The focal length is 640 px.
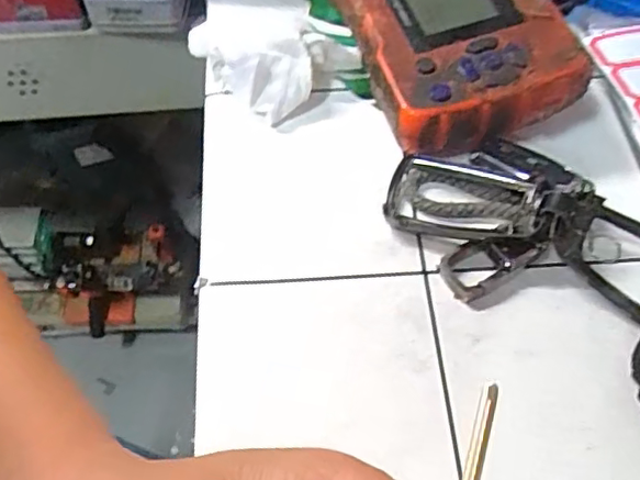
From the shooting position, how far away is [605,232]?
306 mm

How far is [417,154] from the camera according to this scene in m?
0.33

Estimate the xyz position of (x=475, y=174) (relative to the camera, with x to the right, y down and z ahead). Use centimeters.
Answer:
(7.5, -3.1, 31.3)

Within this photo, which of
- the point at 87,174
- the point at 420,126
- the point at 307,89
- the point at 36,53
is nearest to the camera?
the point at 420,126

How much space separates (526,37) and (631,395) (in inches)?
6.95

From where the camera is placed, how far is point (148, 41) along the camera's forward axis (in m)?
0.61

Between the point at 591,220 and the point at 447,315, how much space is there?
8.0 centimetres

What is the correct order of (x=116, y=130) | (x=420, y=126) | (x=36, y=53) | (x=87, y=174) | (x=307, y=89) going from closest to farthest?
1. (x=420, y=126)
2. (x=307, y=89)
3. (x=36, y=53)
4. (x=116, y=130)
5. (x=87, y=174)

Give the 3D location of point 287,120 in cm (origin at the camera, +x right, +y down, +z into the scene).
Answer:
(-1.7, -6.2, 34.5)

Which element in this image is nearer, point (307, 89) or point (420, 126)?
point (420, 126)

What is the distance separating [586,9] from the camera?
36.7cm

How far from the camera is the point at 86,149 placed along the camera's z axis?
3.152 feet

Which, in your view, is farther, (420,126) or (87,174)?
(87,174)

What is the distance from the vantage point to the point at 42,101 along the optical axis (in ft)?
2.14

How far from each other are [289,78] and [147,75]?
33.8cm

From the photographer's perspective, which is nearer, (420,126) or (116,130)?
(420,126)

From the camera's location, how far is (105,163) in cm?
98.1

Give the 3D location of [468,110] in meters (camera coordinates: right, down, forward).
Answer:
(0.070, -0.060, 0.307)

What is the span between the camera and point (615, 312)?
0.28 metres

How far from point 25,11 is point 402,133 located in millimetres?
424

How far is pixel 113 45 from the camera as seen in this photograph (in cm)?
61.1

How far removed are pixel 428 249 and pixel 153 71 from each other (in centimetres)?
42.5

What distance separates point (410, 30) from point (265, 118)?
86 millimetres
